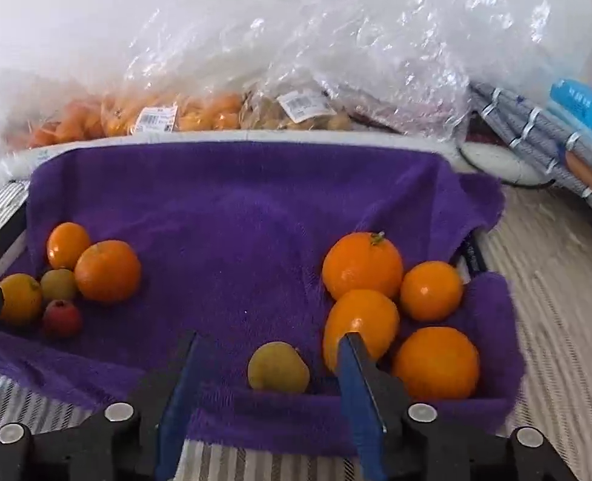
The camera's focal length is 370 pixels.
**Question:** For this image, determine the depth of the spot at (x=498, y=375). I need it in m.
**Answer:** 0.138

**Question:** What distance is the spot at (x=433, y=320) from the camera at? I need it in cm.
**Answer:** 17.9

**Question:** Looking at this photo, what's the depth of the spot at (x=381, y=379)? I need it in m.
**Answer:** 0.083

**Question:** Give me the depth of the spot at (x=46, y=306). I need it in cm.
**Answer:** 18.8

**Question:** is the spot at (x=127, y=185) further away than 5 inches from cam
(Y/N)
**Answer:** Y

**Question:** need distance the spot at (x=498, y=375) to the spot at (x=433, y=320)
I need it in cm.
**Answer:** 4.8

